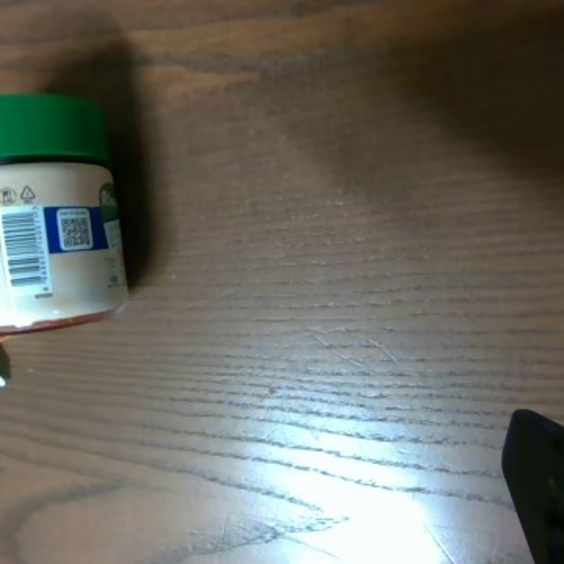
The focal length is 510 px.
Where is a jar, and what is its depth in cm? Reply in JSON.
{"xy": [25, 190], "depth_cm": 18.0}
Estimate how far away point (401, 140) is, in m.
0.186
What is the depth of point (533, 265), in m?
0.175
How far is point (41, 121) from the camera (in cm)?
18.4
